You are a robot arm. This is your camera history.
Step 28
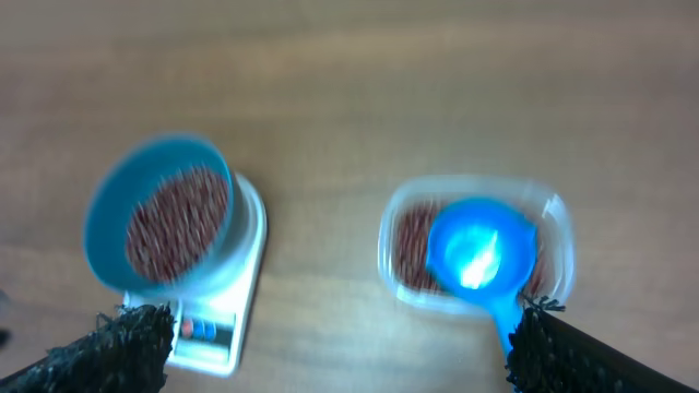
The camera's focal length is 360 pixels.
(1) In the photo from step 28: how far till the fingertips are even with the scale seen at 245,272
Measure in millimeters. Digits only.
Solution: 249
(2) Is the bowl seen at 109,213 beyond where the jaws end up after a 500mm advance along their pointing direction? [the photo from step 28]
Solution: no
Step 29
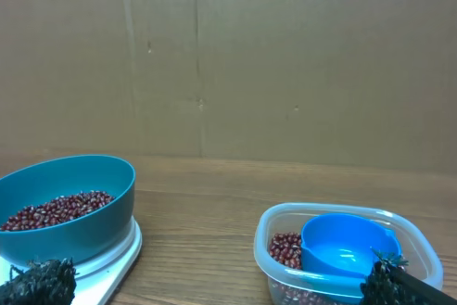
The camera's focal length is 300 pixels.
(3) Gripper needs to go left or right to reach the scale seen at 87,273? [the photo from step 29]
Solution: left
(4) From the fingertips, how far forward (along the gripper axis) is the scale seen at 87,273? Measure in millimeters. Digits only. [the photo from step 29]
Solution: 162
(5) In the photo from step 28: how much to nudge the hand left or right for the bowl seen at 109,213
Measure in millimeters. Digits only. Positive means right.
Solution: -260
